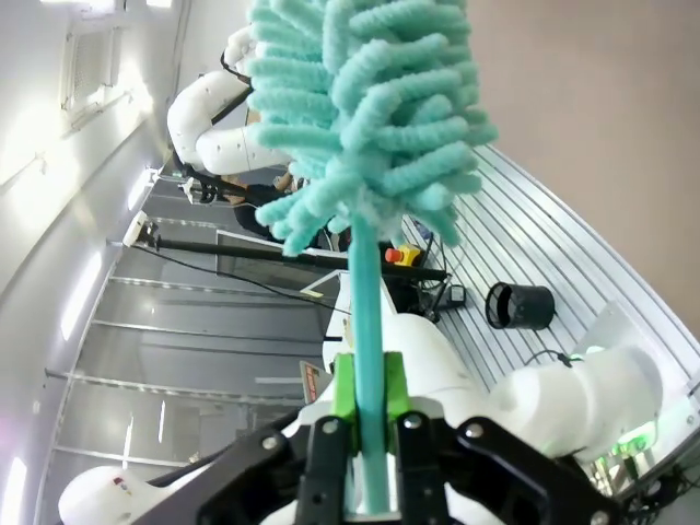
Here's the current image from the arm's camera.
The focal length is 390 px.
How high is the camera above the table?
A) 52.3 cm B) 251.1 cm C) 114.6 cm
A)
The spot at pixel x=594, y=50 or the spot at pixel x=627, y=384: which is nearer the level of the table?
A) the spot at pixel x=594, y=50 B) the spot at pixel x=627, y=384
B)
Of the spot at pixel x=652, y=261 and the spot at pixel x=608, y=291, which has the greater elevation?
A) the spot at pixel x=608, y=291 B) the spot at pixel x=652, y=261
B)
